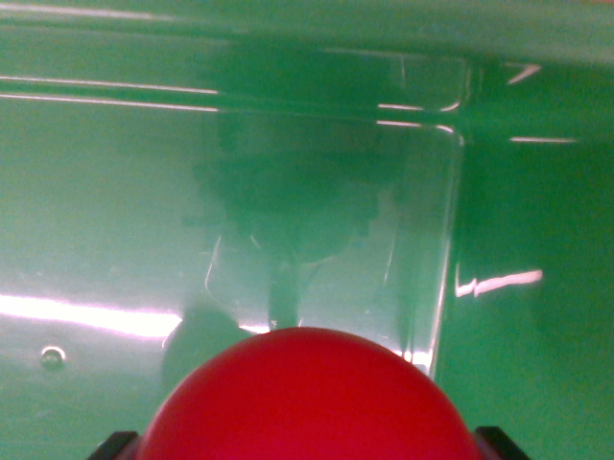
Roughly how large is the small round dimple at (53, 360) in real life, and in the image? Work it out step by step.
Physical size: about 1.1 cm
Opposite edges: (53, 346), (53, 370)
Size in pixels = 370 - 346 = 24 px
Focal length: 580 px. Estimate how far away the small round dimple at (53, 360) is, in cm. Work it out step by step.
Depth = focal length * physical size / size in pixels = 580 * 1.1 / 24 = 26.6 cm
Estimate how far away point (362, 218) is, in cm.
24.7
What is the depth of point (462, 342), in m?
0.257
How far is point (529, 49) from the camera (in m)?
0.223
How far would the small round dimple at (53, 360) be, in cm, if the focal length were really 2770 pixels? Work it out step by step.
Depth = focal length * physical size / size in pixels = 2770 * 1.1 / 24 = 127.0 cm
